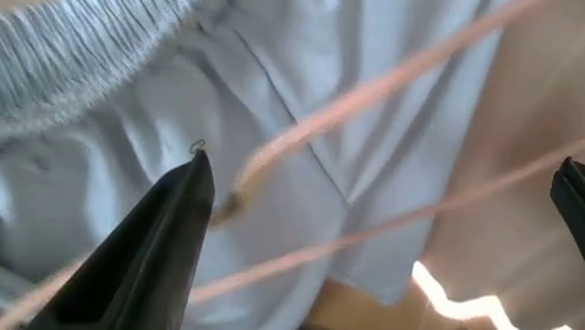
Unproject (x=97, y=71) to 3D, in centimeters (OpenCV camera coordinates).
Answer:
(-8.4, -4.0, 21.8)

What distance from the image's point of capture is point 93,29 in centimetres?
20.9

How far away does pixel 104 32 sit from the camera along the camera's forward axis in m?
0.211

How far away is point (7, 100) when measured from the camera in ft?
0.672

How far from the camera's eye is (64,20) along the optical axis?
0.202 m

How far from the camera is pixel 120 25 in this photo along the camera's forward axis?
21.3 centimetres

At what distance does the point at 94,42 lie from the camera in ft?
0.693

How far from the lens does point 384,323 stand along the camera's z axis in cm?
96.3

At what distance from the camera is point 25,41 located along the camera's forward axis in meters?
0.197

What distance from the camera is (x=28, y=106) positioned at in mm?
211

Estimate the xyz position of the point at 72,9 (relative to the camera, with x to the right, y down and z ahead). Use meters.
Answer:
(-0.087, -0.062, 0.203)
